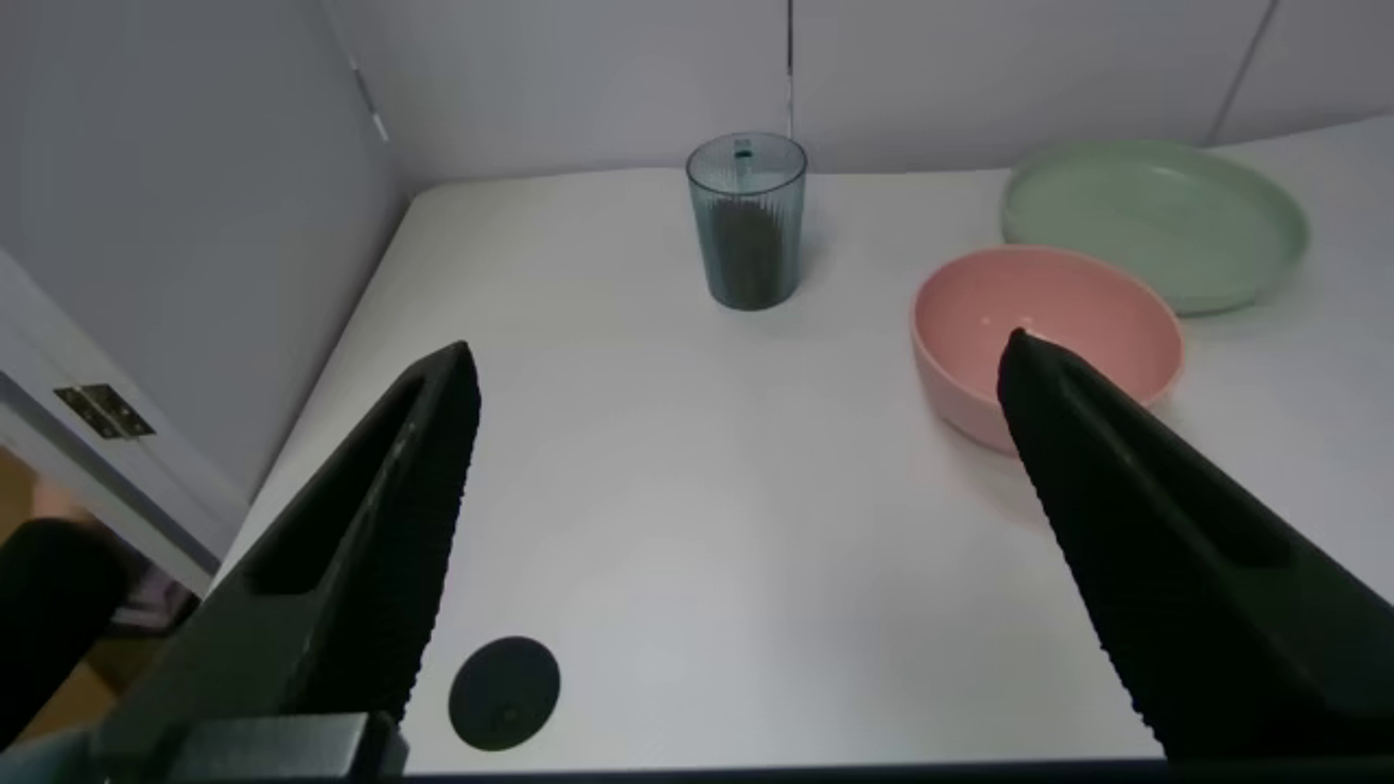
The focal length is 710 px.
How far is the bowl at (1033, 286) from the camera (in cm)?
43.5
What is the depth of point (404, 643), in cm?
8.7
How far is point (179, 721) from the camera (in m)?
0.062
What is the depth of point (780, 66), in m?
0.645
